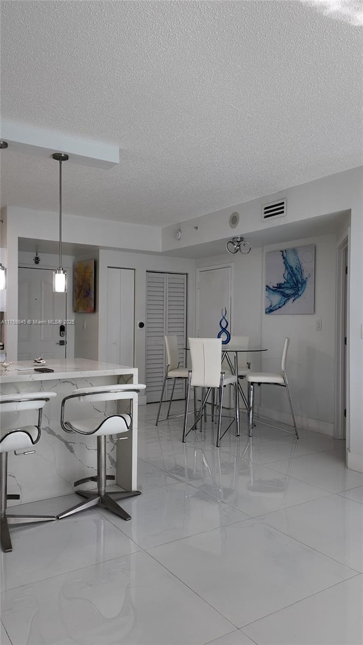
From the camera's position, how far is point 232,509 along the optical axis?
2.88 m

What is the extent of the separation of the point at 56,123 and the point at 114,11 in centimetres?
125

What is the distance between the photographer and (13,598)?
194cm

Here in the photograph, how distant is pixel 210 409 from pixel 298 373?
1.48 metres

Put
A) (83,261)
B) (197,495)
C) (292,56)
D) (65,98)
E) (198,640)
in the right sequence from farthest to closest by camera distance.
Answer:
(83,261) → (197,495) → (65,98) → (292,56) → (198,640)

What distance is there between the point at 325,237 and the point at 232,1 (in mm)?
3280

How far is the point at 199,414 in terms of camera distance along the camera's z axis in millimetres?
5211

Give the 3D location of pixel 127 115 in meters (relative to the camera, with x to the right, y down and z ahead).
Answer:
(-0.33, -1.27, 2.85)

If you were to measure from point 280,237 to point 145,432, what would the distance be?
100 inches

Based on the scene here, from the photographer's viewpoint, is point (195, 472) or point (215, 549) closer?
point (215, 549)

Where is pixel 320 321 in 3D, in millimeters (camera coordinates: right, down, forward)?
(1466, -15, 4871)

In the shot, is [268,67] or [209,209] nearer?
[268,67]

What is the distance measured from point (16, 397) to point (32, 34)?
5.71 feet

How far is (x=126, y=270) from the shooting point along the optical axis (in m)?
6.31

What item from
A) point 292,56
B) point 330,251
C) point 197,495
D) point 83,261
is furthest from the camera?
point 83,261

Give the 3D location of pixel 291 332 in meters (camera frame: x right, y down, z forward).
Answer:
(1.24, 0.11, 5.22)

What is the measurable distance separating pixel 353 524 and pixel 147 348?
419cm

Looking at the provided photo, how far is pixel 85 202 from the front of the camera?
485cm

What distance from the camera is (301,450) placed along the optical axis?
421 cm

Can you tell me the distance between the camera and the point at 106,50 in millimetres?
2146

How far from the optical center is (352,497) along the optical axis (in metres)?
3.10

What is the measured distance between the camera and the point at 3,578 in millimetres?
2094
